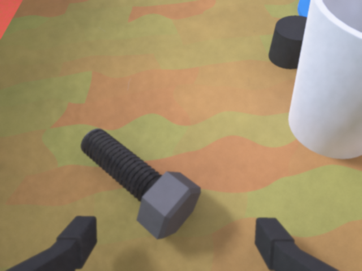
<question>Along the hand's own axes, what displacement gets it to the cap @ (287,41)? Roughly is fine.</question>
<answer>right 8 centimeters, then up 11 centimeters, then forward 8 centimeters</answer>
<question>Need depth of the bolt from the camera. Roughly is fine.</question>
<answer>14 centimeters</answer>
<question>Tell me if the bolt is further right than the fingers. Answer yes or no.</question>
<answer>no</answer>
